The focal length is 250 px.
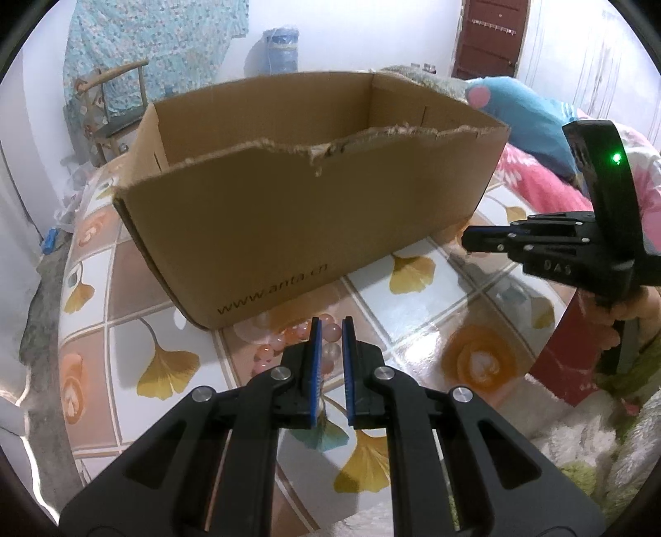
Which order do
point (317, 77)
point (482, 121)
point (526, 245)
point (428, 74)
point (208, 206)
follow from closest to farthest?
point (208, 206) → point (526, 245) → point (482, 121) → point (317, 77) → point (428, 74)

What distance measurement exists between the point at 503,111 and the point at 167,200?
62.9 cm

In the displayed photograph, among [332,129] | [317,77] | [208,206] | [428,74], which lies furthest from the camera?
[428,74]

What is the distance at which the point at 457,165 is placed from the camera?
0.166 meters

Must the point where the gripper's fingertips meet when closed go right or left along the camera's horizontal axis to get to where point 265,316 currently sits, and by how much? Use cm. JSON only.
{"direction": "left", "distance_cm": 4.5}

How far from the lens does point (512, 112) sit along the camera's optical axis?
0.379 metres

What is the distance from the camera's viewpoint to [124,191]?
64mm

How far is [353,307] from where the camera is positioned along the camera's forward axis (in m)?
0.174

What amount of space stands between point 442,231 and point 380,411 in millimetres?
209

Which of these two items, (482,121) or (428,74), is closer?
(482,121)

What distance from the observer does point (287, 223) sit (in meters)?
0.119

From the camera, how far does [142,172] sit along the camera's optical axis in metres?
0.099

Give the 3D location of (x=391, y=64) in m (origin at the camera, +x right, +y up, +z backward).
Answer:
(0.551, 1.858, -1.786)

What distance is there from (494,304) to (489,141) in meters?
0.138

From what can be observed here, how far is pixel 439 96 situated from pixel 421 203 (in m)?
0.168

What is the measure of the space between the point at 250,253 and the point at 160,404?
114 millimetres

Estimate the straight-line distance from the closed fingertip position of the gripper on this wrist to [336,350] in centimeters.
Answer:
2.5

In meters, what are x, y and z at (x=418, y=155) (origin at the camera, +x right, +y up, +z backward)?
(0.050, 0.063, -0.132)

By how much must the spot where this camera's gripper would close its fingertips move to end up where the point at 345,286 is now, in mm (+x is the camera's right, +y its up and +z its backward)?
(10, 18, -54)

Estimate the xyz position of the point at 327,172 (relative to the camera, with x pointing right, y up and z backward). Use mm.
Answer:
(-2, 40, -108)

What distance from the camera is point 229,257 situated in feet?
0.377

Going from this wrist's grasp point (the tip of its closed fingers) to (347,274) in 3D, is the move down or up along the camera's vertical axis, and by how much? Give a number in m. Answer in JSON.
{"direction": "up", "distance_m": 0.026}

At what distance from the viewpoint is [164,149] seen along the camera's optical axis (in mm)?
220

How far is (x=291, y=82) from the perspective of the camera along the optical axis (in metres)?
0.251

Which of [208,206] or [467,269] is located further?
[467,269]

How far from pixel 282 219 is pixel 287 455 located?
0.124 metres

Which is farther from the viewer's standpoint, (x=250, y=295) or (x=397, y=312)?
(x=397, y=312)
